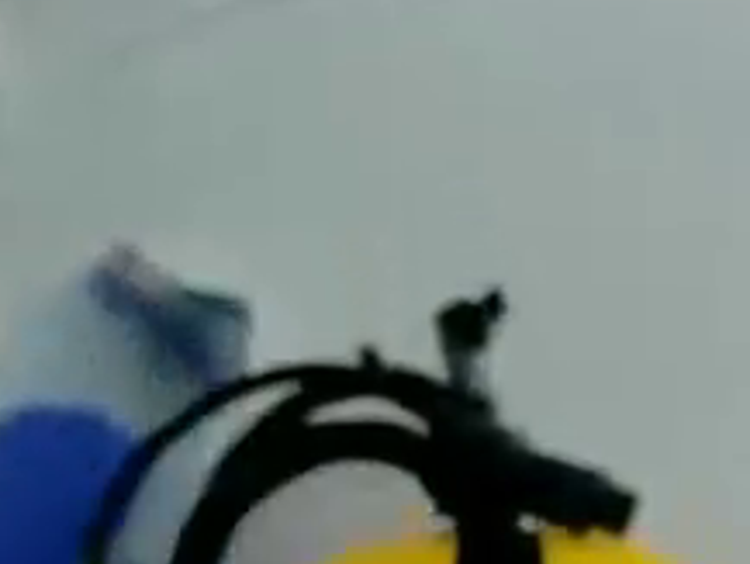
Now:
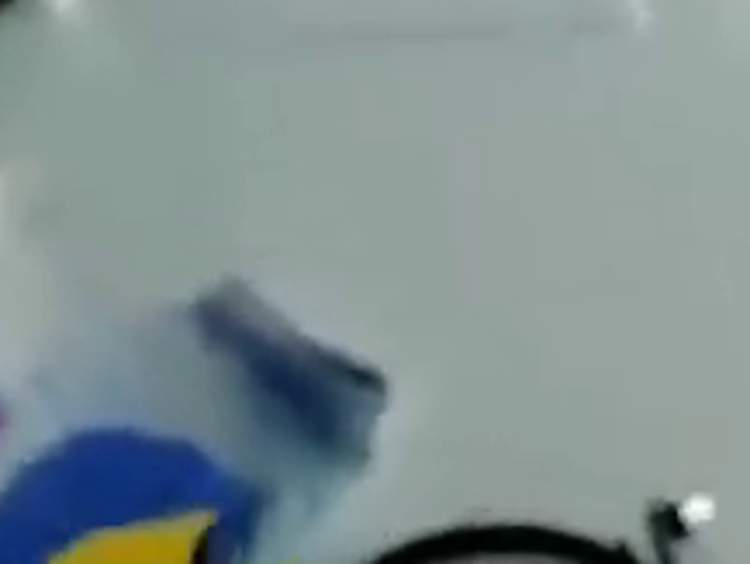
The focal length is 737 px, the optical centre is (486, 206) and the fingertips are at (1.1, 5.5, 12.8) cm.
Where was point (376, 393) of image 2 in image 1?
[238, 319]
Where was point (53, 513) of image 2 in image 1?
out of view
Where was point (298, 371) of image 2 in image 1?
[174, 316]
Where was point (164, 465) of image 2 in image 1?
[74, 430]
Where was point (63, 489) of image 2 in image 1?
out of view
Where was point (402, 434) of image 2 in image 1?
[275, 351]
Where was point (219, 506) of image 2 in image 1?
[119, 456]
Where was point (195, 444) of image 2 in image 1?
[97, 405]
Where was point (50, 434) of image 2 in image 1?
out of view
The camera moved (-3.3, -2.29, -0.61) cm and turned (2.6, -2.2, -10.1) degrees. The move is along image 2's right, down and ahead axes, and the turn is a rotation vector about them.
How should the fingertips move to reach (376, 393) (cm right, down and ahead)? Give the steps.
Match in image 1: (238, 319)
Lens distortion: small
Corrected for the turn = (238, 319) rotated by (-2.6, 2.2, 10.1) degrees = (249, 309)
Disparity in x = 249 − 376 = -127 px
Pixels from centre = 249 − 486 = -237 px
Depth = (focal length × move right − pixels from centre × move ahead) / disparity = (737 × (-3.3) − (-237) × (-0.61)) / (-127) = (-2432.1 − 144.57) / (-127) = -2576.67 / (-127) = 20.3 cm
Right of the camera ≈ -3.1 cm
Down from the camera ≈ 5.3 cm
Offset = (right, down, depth) − fingertips = (-3.1, 5.3, 20.3) − (1.1, 5.5, 12.8) = (-4.2, -0.2, 7.5) cm
Is that point where the fingertips would close? no
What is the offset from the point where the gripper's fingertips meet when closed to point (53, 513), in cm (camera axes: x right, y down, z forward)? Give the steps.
Match in image 1: out of view, so can't triangulate
Estimated depth ≈ 19.1 cm
Right of the camera ≈ -13.8 cm
Down from the camera ≈ 9.8 cm
Offset = (right, down, depth) − fingertips = (-13.8, 9.8, 19.1) − (1.1, 5.5, 12.8) = (-14.9, 4.3, 6.3) cm
Is that point where the fingertips would close? no
